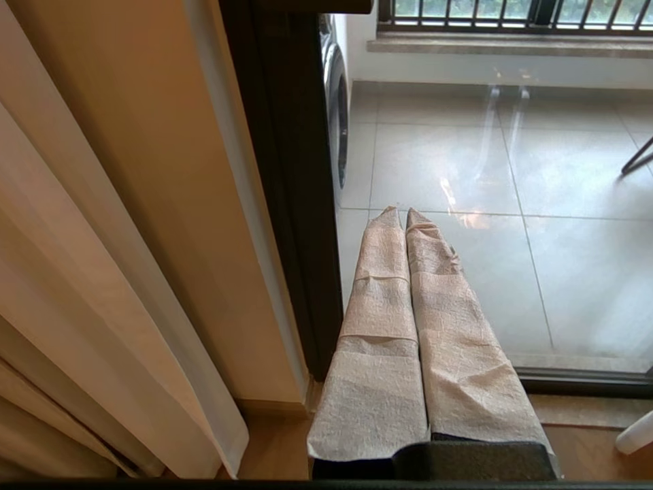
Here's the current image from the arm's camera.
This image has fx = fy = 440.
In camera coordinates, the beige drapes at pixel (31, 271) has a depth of fifty-six centimetres.
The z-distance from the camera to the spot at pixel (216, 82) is fifty-three centimetres.
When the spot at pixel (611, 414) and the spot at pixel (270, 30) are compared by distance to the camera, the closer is the spot at pixel (270, 30).
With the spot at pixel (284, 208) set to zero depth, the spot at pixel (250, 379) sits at thirty-three centimetres.
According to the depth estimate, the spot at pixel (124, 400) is seventy-eight centimetres from the camera.
